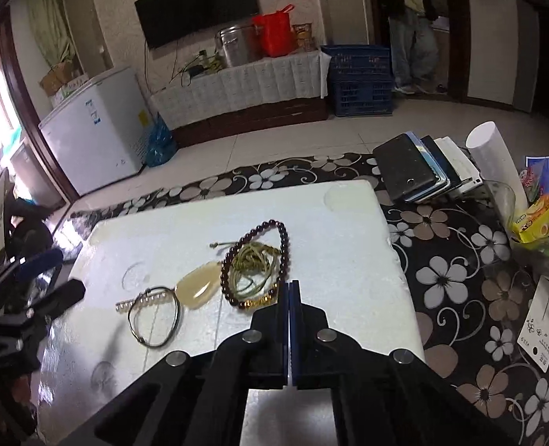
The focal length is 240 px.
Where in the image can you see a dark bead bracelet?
(282, 237)

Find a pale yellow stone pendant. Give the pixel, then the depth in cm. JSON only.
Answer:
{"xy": [199, 286], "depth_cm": 15.6}

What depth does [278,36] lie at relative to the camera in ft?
3.72

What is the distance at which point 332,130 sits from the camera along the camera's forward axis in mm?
1409

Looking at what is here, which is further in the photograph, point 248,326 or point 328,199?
point 328,199

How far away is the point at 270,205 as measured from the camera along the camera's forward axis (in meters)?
0.21

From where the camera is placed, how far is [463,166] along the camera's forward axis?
0.919 feet

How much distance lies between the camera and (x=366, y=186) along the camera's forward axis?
204 millimetres

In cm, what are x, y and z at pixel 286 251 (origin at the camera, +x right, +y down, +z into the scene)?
(0.8, 2.0, 16.5)

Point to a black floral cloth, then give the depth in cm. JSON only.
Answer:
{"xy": [445, 271], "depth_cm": 22.0}

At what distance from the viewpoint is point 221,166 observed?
1.35m

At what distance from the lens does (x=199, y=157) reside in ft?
4.92

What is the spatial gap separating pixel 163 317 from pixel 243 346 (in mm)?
112

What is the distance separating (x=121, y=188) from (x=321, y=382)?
1.89m

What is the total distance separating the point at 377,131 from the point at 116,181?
1.95 meters

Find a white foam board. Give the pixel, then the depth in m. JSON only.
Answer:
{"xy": [172, 224], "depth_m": 0.221}

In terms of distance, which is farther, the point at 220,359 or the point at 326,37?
the point at 326,37

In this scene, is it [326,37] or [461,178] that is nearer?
[461,178]

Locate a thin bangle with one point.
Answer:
(154, 322)

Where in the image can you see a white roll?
(489, 150)

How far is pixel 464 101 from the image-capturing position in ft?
5.19

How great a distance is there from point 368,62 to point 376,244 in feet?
5.24

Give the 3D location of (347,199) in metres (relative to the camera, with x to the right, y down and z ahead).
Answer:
(0.062, -0.021, 0.197)
